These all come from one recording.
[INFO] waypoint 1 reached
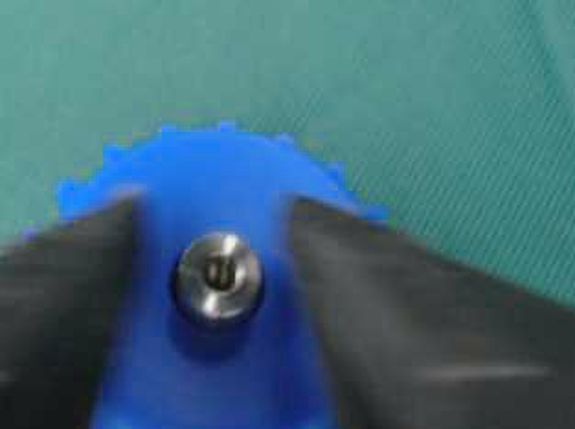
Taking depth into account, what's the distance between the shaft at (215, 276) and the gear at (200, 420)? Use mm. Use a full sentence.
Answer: Going straight from the shaft at (215, 276) to the gear at (200, 420) covers 20 mm.
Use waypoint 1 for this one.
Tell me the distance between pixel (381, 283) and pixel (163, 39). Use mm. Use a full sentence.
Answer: The segment joining pixel (381, 283) and pixel (163, 39) has a length of 131 mm.
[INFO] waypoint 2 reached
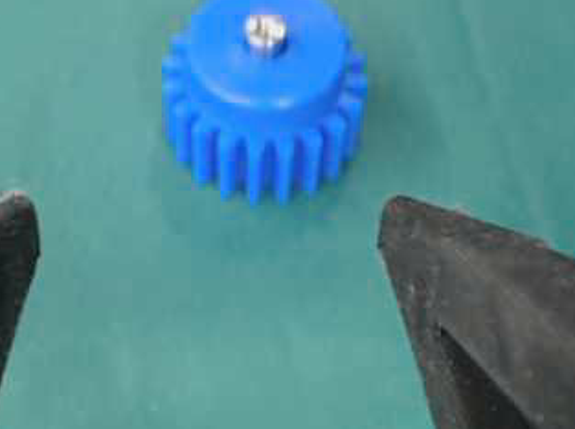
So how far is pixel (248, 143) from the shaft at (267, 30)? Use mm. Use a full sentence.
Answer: In the real scene, pixel (248, 143) and the shaft at (267, 30) are separated by 35 mm, point to point.
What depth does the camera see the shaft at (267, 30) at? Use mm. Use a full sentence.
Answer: The shaft at (267, 30) sits 360 mm from the camera.
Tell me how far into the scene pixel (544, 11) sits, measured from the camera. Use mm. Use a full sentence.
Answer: From the lens, pixel (544, 11) is about 433 mm away.
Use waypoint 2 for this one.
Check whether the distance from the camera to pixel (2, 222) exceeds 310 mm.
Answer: No.
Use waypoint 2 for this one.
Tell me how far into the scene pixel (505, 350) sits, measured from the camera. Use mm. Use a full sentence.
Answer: The range from the camera to pixel (505, 350) is 111 mm.
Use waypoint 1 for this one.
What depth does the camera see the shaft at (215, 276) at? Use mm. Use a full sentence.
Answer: The shaft at (215, 276) lies at roughly 164 mm from the camera.
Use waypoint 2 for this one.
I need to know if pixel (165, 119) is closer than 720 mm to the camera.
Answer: Yes.
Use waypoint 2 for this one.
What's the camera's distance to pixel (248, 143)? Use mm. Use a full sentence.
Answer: The camera depth at pixel (248, 143) is 363 mm.
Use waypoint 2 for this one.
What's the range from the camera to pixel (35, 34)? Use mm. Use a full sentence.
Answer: Relative to the camera, pixel (35, 34) sits at a depth of 415 mm.
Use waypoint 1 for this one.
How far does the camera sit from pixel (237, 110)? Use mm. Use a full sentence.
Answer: The photo places pixel (237, 110) at a depth of 229 mm.
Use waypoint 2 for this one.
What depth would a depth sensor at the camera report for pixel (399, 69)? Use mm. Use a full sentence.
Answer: The estimated depth of pixel (399, 69) from the camera is 416 mm.
